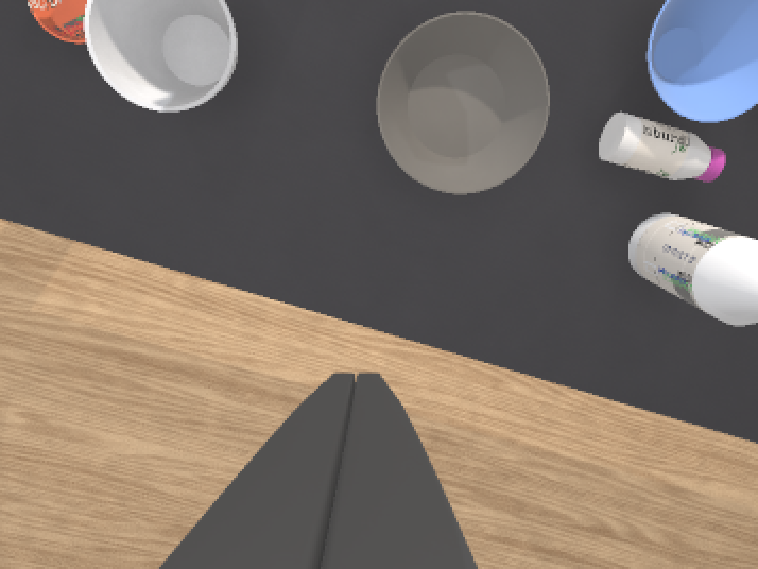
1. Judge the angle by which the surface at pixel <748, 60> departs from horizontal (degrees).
59
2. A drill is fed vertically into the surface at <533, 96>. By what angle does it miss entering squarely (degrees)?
54
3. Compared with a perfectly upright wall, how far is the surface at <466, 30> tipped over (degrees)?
37
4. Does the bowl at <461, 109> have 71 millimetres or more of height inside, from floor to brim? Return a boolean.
false
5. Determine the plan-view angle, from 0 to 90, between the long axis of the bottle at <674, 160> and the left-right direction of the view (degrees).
14
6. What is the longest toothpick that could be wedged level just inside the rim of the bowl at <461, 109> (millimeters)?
139
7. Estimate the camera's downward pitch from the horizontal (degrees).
73
